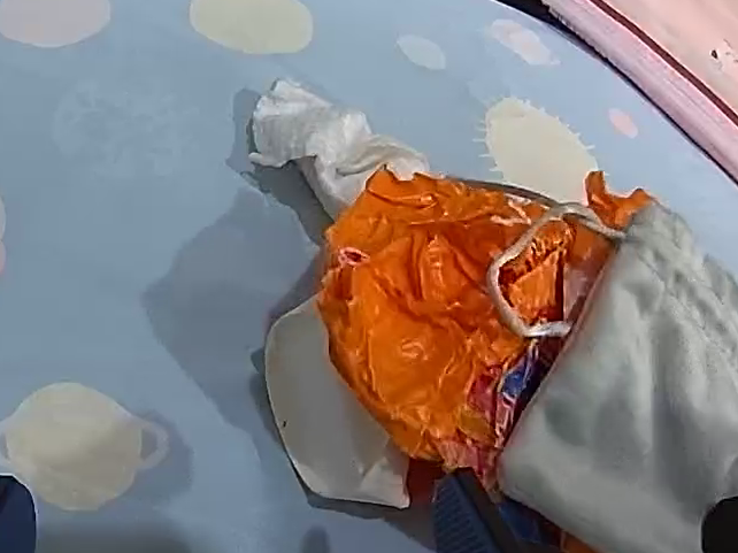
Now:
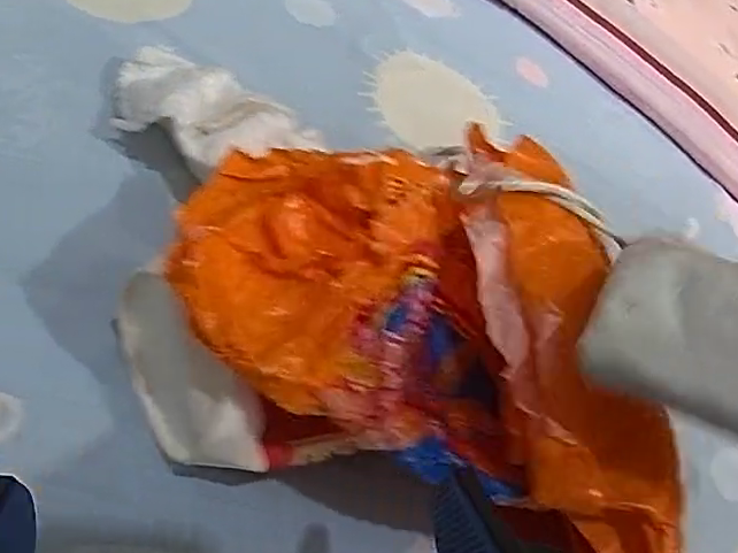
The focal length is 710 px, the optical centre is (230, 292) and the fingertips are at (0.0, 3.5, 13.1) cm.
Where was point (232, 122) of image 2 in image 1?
[369, 165]
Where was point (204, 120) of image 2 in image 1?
[342, 161]
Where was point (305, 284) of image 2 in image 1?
[437, 330]
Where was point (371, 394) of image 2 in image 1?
[480, 451]
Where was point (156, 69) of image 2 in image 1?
[290, 105]
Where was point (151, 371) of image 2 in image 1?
[296, 406]
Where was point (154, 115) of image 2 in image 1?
[297, 152]
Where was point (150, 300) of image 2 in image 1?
[300, 333]
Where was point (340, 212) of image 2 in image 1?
[477, 262]
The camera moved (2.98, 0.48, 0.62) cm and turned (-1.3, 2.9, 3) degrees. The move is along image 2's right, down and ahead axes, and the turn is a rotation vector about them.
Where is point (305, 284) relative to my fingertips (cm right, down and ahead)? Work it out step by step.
In image 1: (437, 330)
Lens distortion: too large to triangulate
Estimated depth ≈ 15.0 cm
Right of the camera = (x - centre x) × depth / focal length = (305 - 230) × 15.0 / 710 = 1.6 cm
Down from the camera = (y - centre y) × depth / focal length = (284 - 292) × 15.0 / 710 = -0.2 cm
Offset = (right, down, depth) - fingertips = (1.6, -0.2, 15.0) - (0.0, 3.5, 13.1) = (1.6, -3.7, 1.9) cm
Between the fingers? no
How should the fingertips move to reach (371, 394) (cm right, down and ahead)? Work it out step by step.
In image 1: (480, 451)
Lens distortion: too large to triangulate
Estimated depth ≈ 14.2 cm
Right of the camera = (x - centre x) × depth / focal length = (371 - 230) × 14.2 / 710 = 2.8 cm
Down from the camera = (y - centre y) × depth / focal length = (394 - 292) × 14.2 / 710 = 2.0 cm
Offset = (right, down, depth) - fingertips = (2.8, 2.0, 14.2) - (0.0, 3.5, 13.1) = (2.8, -1.5, 1.1) cm
Between the fingers? maybe
